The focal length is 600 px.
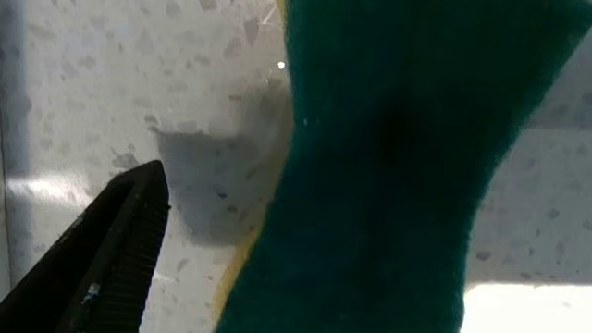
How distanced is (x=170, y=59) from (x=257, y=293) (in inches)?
2.11

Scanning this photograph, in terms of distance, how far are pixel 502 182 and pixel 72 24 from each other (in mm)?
97

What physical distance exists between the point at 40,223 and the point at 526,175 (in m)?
0.115

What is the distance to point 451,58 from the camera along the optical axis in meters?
0.111

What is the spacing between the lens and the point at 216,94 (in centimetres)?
13.1

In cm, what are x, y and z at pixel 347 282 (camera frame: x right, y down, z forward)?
(1.2, 2.6, 13.5)

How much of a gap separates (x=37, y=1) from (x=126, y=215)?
5.2cm

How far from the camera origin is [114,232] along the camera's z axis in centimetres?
10.1

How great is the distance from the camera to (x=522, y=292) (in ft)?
0.469

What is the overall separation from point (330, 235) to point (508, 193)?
41 mm

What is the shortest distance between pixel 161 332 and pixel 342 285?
56mm

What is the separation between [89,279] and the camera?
0.297 ft

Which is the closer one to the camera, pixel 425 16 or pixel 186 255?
pixel 425 16

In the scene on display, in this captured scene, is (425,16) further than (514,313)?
No

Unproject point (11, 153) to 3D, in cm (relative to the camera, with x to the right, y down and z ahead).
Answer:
(-6.4, -0.3, 14.2)

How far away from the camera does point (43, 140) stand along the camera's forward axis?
0.140 m

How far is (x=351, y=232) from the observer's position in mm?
130

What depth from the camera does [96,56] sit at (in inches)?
5.14

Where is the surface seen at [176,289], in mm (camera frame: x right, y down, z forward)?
(-30, 31, 154)

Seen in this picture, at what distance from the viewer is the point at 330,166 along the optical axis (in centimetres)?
12.3
